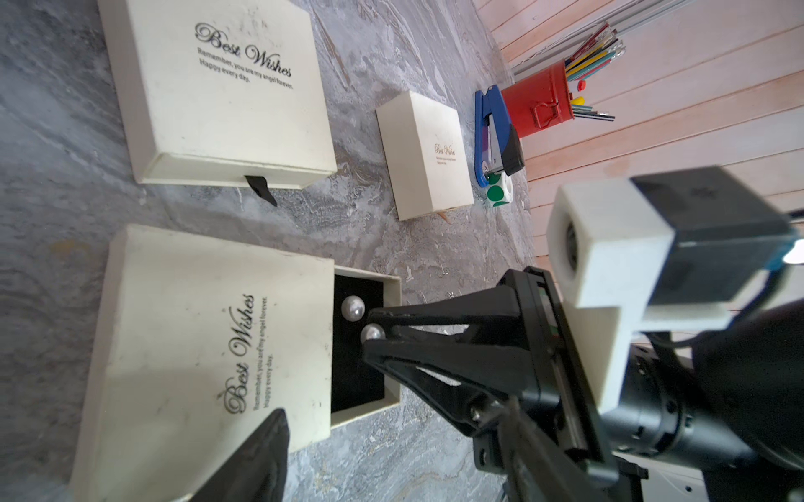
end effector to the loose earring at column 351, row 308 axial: 0.063 metres
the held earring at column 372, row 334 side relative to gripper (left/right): left
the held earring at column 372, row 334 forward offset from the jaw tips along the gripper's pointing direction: 0.055 metres
